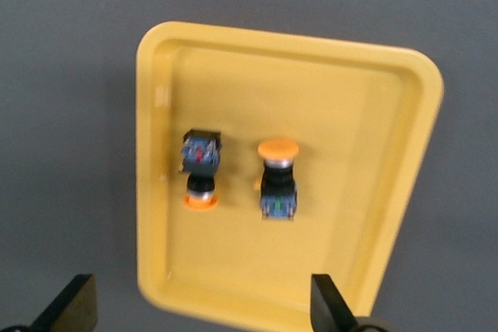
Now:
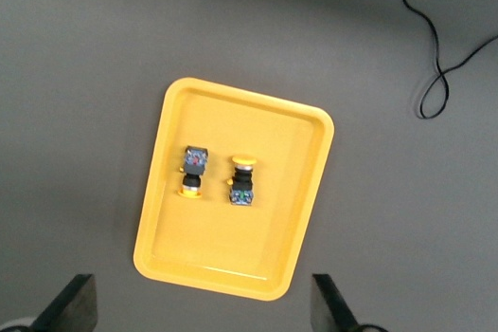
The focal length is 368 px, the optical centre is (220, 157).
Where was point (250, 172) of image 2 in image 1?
[289, 168]
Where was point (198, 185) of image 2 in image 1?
[210, 189]
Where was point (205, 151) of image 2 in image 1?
[215, 137]
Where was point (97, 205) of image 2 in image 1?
[87, 213]
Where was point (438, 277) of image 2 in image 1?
out of view
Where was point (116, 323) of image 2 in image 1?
out of view
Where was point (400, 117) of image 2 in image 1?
out of view
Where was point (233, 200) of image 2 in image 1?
[264, 212]
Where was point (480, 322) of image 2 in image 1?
out of view
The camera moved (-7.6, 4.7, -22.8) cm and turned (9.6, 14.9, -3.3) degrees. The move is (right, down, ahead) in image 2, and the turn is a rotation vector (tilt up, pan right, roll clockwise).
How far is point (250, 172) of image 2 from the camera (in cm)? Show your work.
Match in image 1: (289, 168)
Lens distortion: small
Without the rotation = (289, 168) rotated by (-9.6, -14.9, 3.3) degrees = (190, 232)
Disparity in x = 190 - 250 = -60 px
Pixels from centre = 190 - 220 = -30 px
Depth = (focal length * move right - pixels from centre * move ahead) / disparity = (368 * (-7.6) - (-30) * (-22.8)) / (-60) = (-2796.8 - 684) / (-60) = -3480.8 / (-60) = 58.0 cm
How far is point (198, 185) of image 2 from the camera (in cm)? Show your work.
Match in image 1: (210, 189)
Lens distortion: small
Without the rotation = (210, 189) rotated by (-9.6, -14.9, 3.3) degrees = (105, 252)
Disparity in x = 105 - 198 = -93 px
Pixels from centre = 105 - 220 = -115 px
Depth = (focal length * move right - pixels from centre * move ahead) / disparity = (368 * (-7.6) - (-115) * (-22.8)) / (-93) = (-2796.8 - 2622) / (-93) = -5418.8 / (-93) = 58.3 cm
